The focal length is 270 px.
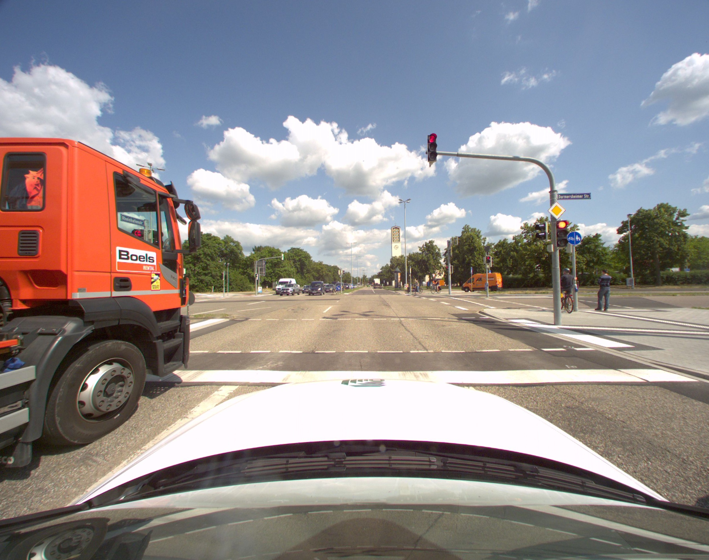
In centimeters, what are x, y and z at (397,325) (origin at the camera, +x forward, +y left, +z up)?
(884, -126, -154)

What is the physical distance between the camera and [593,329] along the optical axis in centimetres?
737

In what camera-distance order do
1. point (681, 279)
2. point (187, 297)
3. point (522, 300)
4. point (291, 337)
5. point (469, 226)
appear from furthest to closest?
point (469, 226) > point (681, 279) > point (522, 300) > point (291, 337) > point (187, 297)

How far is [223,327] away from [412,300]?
42.5 feet

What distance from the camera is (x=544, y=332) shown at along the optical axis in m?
7.31

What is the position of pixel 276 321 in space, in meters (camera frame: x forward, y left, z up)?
(10.02, 3.13, -1.60)

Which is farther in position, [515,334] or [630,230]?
[630,230]

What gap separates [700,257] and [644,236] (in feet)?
175

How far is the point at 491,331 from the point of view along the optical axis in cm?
758

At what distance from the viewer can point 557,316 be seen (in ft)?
32.7

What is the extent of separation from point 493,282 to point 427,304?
22.8 m

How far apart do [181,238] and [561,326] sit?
983 cm

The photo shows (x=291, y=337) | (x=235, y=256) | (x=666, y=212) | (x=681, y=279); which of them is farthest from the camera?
(x=235, y=256)

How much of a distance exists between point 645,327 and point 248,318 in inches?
504

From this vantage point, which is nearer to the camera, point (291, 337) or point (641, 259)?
point (291, 337)

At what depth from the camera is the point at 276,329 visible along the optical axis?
27.4ft

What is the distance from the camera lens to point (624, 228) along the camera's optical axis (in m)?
33.0

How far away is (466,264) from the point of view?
54.6m

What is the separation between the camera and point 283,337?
23.2 feet

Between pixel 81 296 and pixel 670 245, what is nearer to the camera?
pixel 81 296

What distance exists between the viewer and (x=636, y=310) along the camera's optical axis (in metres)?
11.0

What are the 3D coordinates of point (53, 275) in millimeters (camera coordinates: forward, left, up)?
(2429, 2802, 25)

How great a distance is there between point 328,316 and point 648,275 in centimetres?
4459
